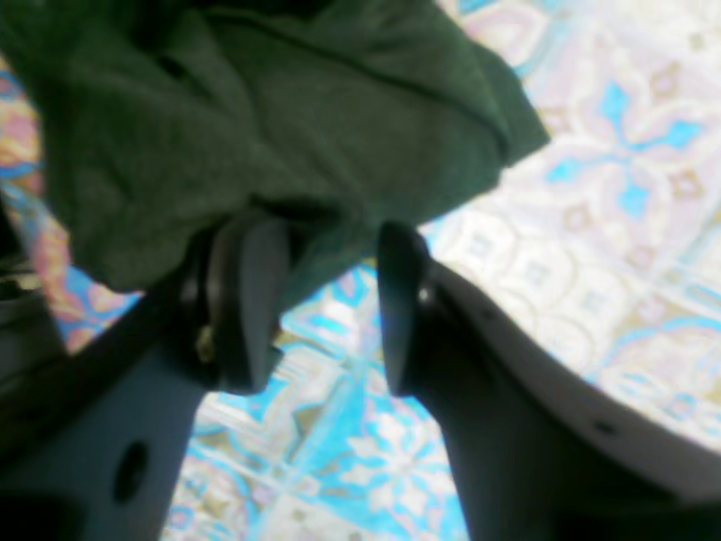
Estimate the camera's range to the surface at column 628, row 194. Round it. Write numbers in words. Nineteen centimetres.
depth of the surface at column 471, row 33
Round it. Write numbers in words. Eighteen centimetres.
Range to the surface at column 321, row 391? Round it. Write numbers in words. Twenty-one centimetres.
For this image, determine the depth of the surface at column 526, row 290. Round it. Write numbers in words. Twenty centimetres.
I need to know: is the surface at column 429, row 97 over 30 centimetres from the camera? No.
